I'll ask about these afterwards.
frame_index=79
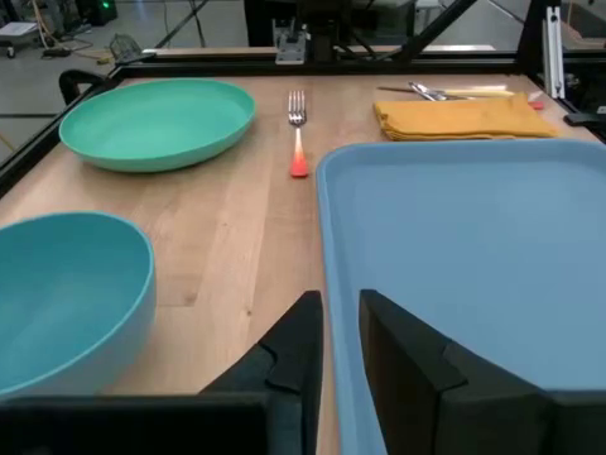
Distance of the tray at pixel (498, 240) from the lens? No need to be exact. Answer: 391 mm
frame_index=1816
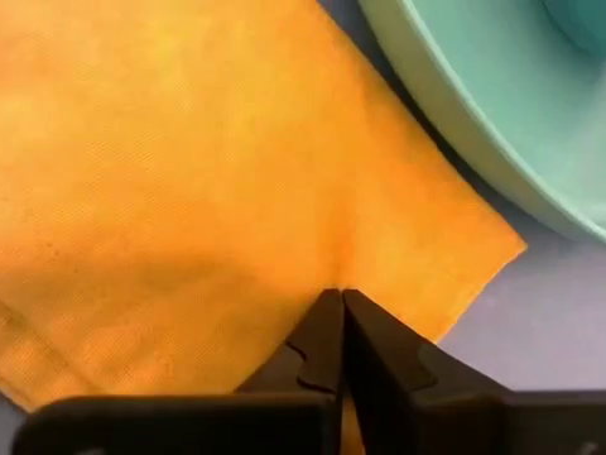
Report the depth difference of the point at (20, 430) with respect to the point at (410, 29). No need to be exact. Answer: -65 mm
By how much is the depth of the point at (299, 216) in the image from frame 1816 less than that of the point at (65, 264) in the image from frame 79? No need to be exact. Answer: 213 mm
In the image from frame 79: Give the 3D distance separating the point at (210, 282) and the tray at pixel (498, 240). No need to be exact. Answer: 273 mm
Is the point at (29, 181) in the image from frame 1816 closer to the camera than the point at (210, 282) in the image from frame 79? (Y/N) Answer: Y
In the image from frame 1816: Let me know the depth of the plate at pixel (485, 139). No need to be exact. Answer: 106 mm
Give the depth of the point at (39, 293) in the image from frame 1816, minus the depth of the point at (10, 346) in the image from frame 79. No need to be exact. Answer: -206 mm
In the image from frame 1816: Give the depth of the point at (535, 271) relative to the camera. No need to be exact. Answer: 143 mm
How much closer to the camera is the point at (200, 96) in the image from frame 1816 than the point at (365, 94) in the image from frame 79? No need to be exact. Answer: 596 mm
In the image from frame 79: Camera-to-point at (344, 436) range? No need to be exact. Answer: 230 mm
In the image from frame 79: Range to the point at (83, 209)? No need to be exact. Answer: 450 mm
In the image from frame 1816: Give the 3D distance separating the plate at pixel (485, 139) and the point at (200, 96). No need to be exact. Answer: 73 mm
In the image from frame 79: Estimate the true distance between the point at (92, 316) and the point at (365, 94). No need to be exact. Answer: 551 mm
